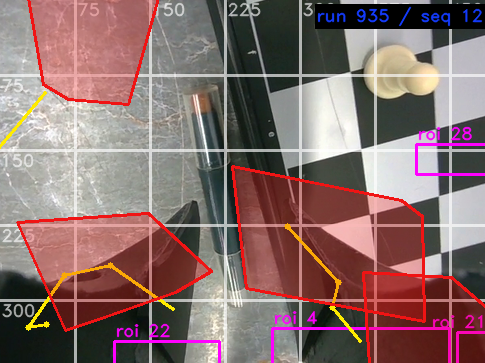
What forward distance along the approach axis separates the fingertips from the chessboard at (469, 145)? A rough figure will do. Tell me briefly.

Roughly 3 centimetres.

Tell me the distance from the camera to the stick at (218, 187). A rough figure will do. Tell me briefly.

Depth: 17 centimetres.

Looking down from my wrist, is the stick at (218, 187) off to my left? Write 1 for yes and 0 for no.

1

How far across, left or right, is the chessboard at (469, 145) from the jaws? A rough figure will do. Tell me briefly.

11 centimetres right or so.

